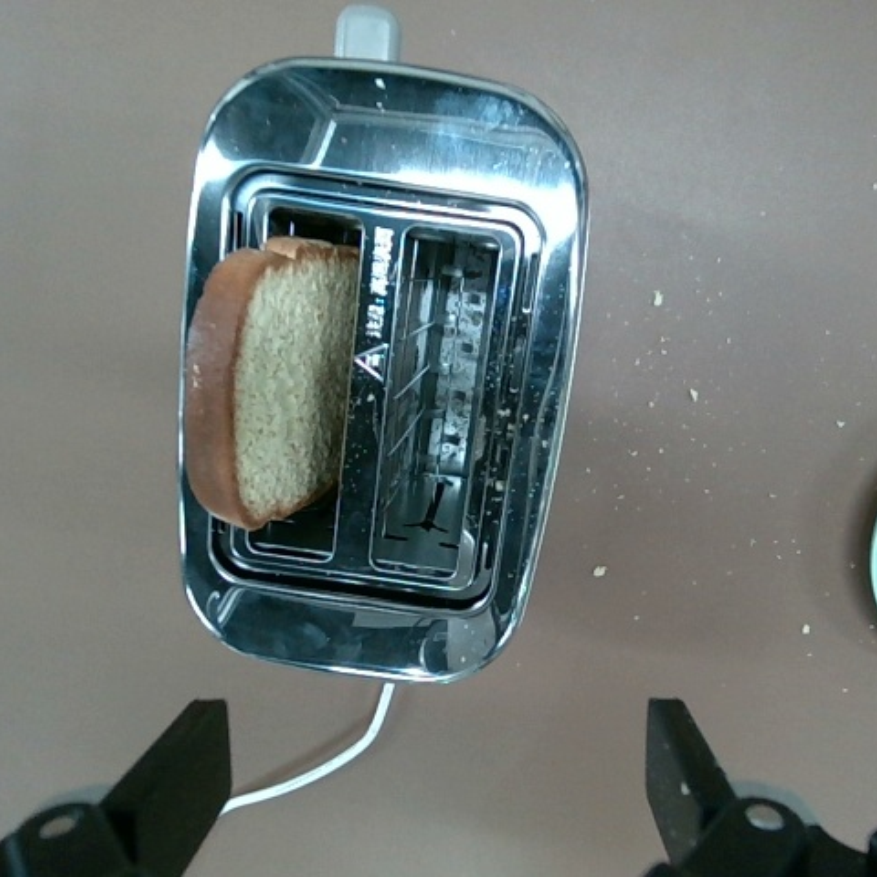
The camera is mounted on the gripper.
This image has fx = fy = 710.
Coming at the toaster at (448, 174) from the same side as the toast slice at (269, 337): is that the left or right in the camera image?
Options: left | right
left
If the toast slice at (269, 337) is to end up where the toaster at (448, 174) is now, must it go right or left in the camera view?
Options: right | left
right
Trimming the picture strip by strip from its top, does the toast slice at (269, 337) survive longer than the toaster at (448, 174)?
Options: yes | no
yes
